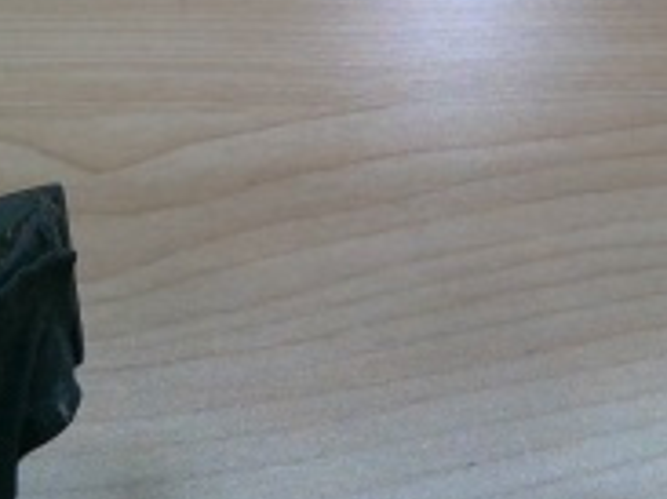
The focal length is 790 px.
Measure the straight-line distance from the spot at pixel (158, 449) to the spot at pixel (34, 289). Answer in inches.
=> 1.9 inches
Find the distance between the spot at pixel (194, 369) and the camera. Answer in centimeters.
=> About 12.7 centimeters.
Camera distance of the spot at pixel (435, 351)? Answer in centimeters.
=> Maybe 13.1 centimeters.
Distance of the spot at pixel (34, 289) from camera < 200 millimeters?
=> Yes
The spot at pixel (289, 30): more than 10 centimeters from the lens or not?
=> Yes
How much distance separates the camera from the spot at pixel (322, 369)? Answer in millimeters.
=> Close to 128 millimeters.
